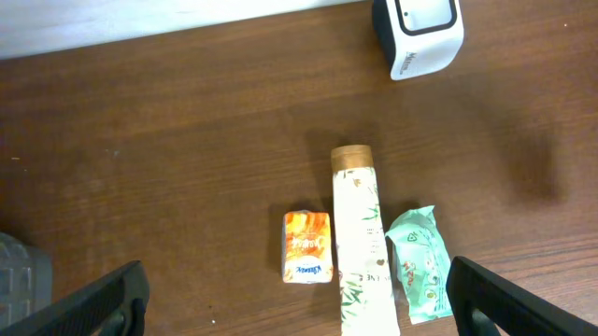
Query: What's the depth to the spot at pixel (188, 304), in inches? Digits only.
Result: 13.6
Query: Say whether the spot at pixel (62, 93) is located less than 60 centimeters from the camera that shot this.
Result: Yes.
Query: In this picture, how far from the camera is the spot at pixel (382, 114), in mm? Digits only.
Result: 409
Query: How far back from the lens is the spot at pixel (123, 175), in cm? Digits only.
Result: 38.2
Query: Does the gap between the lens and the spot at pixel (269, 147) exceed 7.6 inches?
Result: Yes.
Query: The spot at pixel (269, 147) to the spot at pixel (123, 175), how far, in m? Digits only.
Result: 0.188
